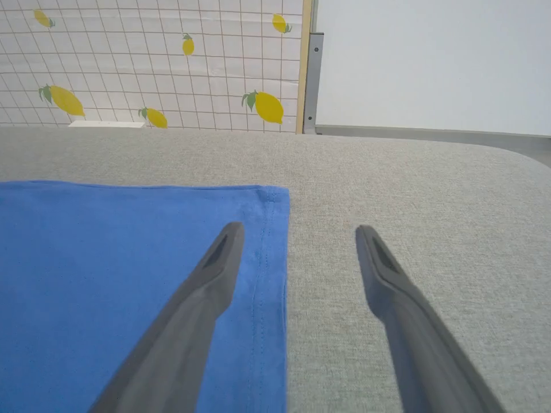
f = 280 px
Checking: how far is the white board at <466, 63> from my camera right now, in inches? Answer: 30.3 inches
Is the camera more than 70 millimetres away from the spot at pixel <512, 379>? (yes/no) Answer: Yes
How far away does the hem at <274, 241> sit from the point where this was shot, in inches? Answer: 7.6 inches
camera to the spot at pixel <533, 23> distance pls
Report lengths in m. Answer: 0.690 metres
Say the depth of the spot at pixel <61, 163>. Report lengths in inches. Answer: 10.1 inches
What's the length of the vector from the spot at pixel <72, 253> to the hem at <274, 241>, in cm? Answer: 12.7 centimetres
